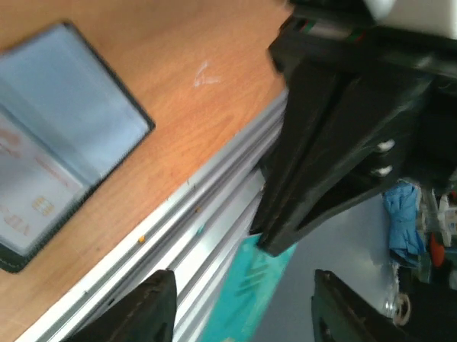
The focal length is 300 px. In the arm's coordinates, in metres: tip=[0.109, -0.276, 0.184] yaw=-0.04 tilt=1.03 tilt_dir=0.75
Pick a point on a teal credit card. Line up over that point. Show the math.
Teal credit card: at (255, 273)
Going straight down, the gripper lands at: (55, 260)
Gap right in the image ~ 0.037 m
Gap up in the image ~ -0.001 m
Image right, in the arm's axes = (cos(yaw), sin(yaw)) = (cos(-0.04), sin(-0.04)) = (0.999, -0.040)
Image up, in the arm's axes = (-sin(yaw), cos(yaw)) = (0.040, 0.999)
Move = gap right * image right + gap up * image up = 0.037 * (0.999, -0.040) + (-0.001) * (0.040, 0.999) = (0.037, -0.002) m
New position = tip + move = (0.109, -0.276) + (0.037, -0.002) = (0.146, -0.278) m
Distance to move = sqrt(0.037**2 + (-0.002)**2) = 0.037 m
Lined up before the move (within 0.02 m)? 0.037 >= 0.02, so no
